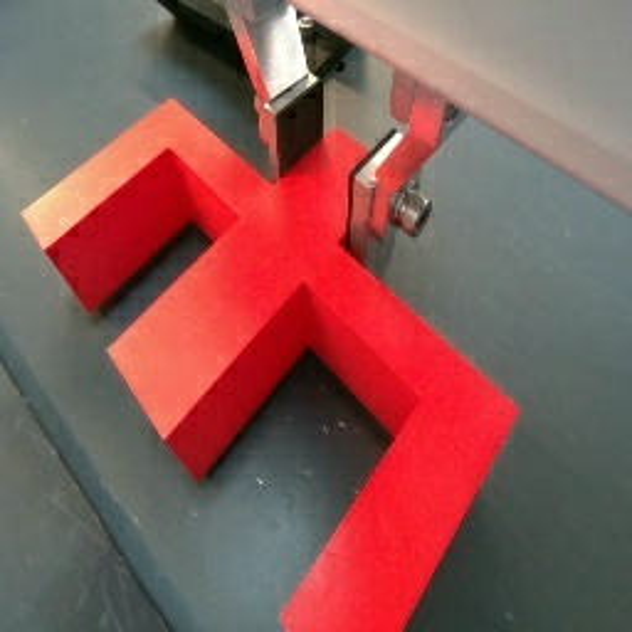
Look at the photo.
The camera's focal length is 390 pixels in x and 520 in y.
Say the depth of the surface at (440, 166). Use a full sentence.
Seen from the camera, the surface at (440, 166) lies at a depth of 187 millimeters.
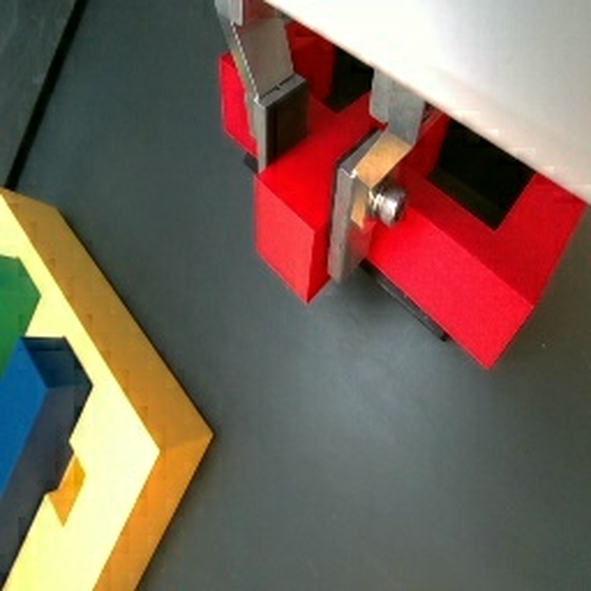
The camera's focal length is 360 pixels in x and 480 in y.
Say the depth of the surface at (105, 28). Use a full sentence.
Seen from the camera, the surface at (105, 28) lies at a depth of 331 millimeters.
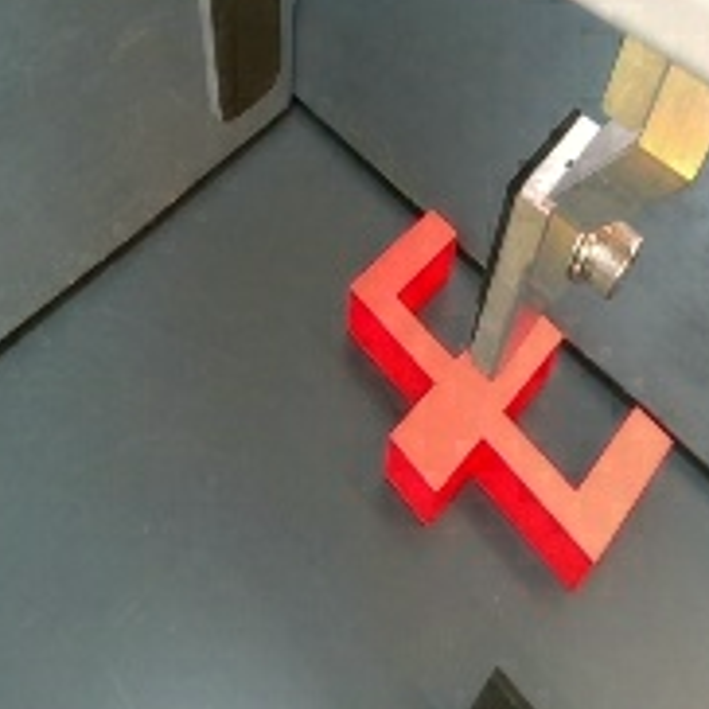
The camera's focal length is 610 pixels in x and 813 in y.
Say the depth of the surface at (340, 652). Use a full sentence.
Seen from the camera, the surface at (340, 652) lies at a depth of 278 millimeters.
